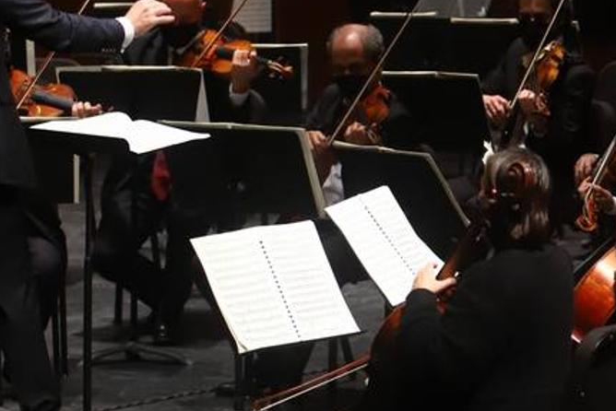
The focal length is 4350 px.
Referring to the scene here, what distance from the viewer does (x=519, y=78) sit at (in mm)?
15783

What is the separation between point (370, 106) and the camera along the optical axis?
1401 cm

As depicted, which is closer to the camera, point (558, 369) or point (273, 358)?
point (558, 369)

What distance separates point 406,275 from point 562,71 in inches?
225

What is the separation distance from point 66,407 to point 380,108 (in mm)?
1708

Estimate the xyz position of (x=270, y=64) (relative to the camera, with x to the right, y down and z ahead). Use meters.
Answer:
(-0.13, -0.49, 15.17)

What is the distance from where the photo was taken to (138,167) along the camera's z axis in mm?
14585

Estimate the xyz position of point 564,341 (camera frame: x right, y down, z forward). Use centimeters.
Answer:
(51, 27, 859)

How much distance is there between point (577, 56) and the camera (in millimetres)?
15715

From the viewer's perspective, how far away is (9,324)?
395 inches

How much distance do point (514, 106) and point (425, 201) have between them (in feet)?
12.8

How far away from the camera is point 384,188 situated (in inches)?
397

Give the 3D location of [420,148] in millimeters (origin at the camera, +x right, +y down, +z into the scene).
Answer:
(369, -187, 14333)

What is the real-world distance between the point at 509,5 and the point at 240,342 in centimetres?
1331

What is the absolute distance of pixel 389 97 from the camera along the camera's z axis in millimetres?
14177

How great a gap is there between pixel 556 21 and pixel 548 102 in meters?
0.60

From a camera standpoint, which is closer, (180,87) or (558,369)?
(558,369)

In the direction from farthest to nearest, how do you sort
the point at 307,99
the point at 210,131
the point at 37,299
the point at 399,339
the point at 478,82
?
the point at 307,99, the point at 478,82, the point at 210,131, the point at 37,299, the point at 399,339

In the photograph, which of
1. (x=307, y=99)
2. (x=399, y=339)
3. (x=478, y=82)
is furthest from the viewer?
(x=307, y=99)

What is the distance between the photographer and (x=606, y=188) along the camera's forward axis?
13.1 m

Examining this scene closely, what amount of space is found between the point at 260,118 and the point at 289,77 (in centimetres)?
67

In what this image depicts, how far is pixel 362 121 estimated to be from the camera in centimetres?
1408
